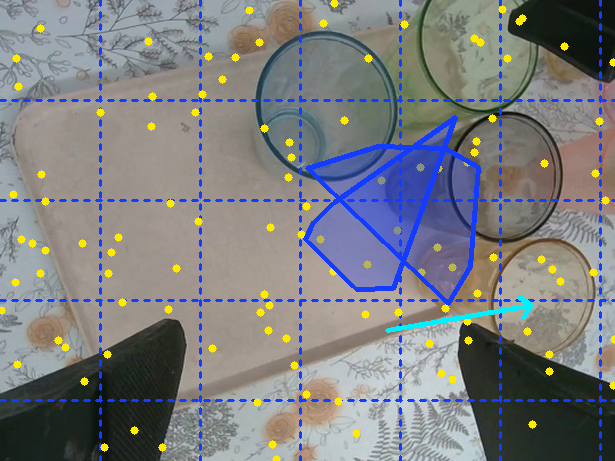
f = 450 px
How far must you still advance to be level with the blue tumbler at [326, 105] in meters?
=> 0.25 m
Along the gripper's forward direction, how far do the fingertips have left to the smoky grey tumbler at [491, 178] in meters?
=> 0.16 m
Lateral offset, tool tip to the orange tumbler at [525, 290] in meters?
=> right 0.14 m
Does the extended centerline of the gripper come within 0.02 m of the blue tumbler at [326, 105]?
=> no
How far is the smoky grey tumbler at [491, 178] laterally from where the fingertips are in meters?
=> right 0.12 m
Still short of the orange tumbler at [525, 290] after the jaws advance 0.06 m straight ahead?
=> yes
